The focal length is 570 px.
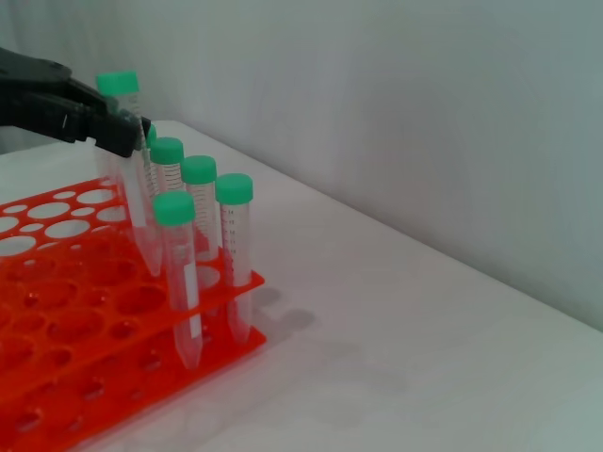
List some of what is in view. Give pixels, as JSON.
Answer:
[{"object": "tube", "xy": [133, 180]}]

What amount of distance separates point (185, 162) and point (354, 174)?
0.271 m

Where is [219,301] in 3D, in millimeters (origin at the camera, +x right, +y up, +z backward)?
(-50, -42, -321)

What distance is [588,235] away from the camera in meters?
0.414

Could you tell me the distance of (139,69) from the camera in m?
0.811

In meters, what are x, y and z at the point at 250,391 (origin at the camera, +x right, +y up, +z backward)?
(-0.036, -0.102, -0.355)

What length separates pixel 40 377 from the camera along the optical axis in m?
0.288

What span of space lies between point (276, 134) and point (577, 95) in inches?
13.11

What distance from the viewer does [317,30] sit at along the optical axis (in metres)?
0.537

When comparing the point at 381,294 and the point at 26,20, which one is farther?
the point at 26,20

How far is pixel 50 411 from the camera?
323 millimetres

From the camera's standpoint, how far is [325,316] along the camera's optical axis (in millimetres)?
420

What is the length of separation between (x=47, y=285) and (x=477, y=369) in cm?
28.1

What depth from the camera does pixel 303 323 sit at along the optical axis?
41.3 centimetres

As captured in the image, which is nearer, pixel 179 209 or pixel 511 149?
pixel 179 209

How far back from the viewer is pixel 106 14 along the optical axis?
82.5cm

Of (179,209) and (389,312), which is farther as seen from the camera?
(389,312)

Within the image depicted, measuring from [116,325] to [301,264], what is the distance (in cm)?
19.2
